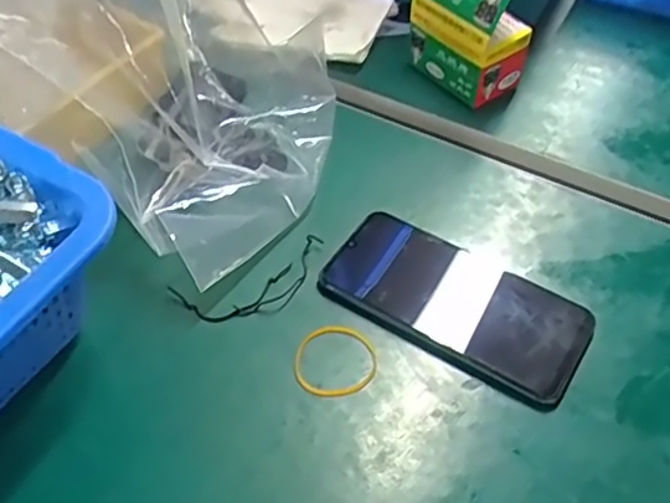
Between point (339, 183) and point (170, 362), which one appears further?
point (339, 183)

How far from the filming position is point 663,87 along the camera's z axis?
573 mm

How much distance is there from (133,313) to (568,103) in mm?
371

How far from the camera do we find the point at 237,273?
43.4 centimetres

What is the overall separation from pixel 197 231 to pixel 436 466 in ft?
0.614

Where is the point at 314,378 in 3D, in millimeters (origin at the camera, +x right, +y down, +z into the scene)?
(-11, 71, 398)

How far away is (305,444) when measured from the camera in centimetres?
37.6

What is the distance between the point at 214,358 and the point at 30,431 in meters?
0.101

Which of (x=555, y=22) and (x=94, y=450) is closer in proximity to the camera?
(x=94, y=450)

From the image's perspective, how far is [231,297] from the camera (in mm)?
428

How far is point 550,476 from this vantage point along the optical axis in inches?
14.00

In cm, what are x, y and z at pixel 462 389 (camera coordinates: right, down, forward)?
(7.0, 7.6, 39.1)

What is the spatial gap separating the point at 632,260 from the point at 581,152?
11.1cm

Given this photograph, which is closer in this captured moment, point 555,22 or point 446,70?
point 446,70

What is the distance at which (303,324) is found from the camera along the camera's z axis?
0.421 meters

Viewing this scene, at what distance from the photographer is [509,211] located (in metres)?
0.480

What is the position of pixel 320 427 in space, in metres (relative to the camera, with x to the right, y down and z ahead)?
(-0.008, 0.095, 0.383)

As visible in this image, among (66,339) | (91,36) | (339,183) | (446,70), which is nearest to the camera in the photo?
(66,339)

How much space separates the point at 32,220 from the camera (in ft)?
1.135

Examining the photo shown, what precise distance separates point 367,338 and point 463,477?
0.096 meters

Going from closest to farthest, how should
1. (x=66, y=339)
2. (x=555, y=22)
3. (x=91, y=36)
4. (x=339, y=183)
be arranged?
(x=66, y=339), (x=91, y=36), (x=339, y=183), (x=555, y=22)

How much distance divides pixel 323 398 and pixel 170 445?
0.276 feet

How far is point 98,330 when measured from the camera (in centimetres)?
41.6
